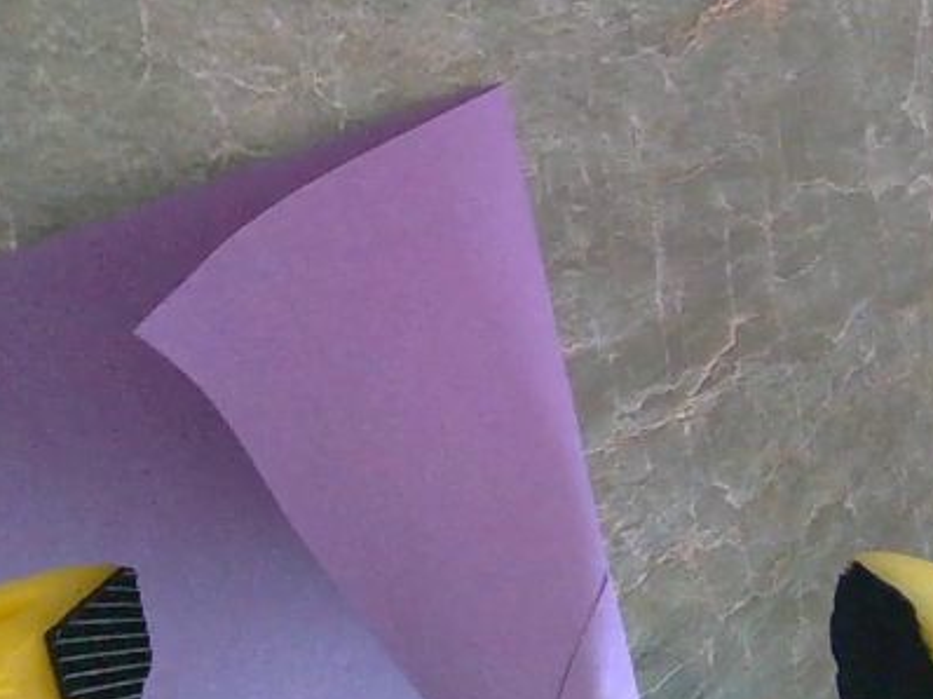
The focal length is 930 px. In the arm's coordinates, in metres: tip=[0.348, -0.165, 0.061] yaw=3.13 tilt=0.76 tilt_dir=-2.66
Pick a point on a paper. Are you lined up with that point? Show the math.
Paper: pixel (273, 390)
Where the gripper would land if it went straight down: (263, 481)
Gap right in the image ≈ 0.002 m
Gap up in the image ≈ 0.013 m
Image right, in the arm's axes = (cos(yaw), sin(yaw)) = (cos(3.13), sin(3.13)) = (-1.000, 0.012)
Image up, in the arm's axes = (-sin(yaw), cos(yaw)) = (-0.012, -1.000)
Move = gap right * image right + gap up * image up = 0.002 * (-1.000, 0.012) + 0.013 * (-0.012, -1.000) = (-0.002, -0.013) m
Target = tip + move = (0.348, -0.165) + (-0.002, -0.013) = (0.346, -0.178) m
Distance to move = sqrt((-0.002)^2 + (-0.013)^2) = 0.013 m
Lined up (within 0.02 m)? 0.013 < 0.02, so yes
